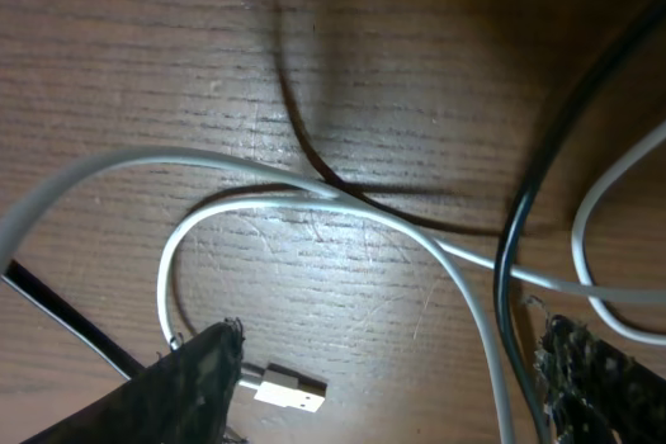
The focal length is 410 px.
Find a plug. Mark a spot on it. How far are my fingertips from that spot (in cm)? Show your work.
Where the fingertips would meet: at (378, 364), depth: about 9.5 cm
Plug: at (283, 391), depth: about 16.2 cm
Ahead = object depth - fingertip depth = 16.2 - 9.5 = 6.7 cm
Right of the fingertips: about -3.7 cm
Down from the fingertips: about 3.5 cm
Straight-line distance = sqrt(ahead^2 + right^2 + down^2) = sqrt(6.7^2 + (-3.7)^2 + 3.5^2) = 8.4 cm
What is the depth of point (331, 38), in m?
0.09
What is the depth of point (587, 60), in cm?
9.1
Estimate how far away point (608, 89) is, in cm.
9.4
